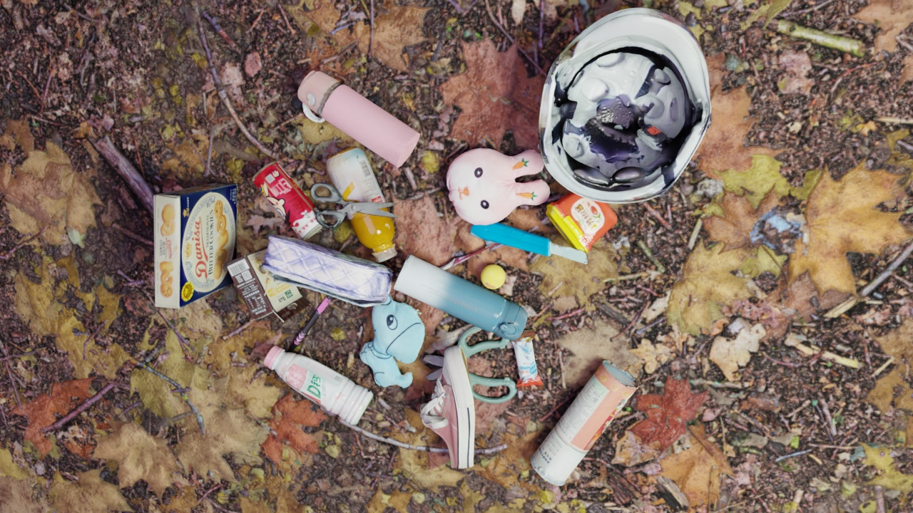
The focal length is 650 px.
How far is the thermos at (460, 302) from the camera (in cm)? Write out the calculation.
Edges: (400, 271), (525, 327)
Actual size parallel to the image plane ≈ 22.3 cm
Size in pixels = √((525 - 400)² + (327 - 271)²) = 137 px
Depth = focal length · actual size / size in pixels = 650 · 22.3 / 137 = 105.8 cm
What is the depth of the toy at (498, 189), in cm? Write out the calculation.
Edges: (447, 186), (549, 187)
Actual size parallel to the image plane ≈ 16.2 cm
Size in pixels = √((549 - 447)² + (187 - 186)²) = 102 px
Depth = focal length · actual size / size in pixels = 650 · 16.2 / 102 = 103.2 cm
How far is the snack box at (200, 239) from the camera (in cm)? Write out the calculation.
Edges: (193, 187), (193, 302)
Actual size parallel to the image plane ≈ 18.9 cm
Size in pixels = 302 - 187 = 115 px
Depth = focal length · actual size / size in pixels = 650 · 18.9 / 115 = 106.8 cm
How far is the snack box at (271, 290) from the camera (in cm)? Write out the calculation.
Edges: (244, 255), (284, 319)
Actual size parallel to the image plane ≈ 12.8 cm
Size in pixels = √((284 - 244)² + (319 - 255)²) = 75 px
Depth = focal length · actual size / size in pixels = 650 · 12.8 / 75 = 110.9 cm
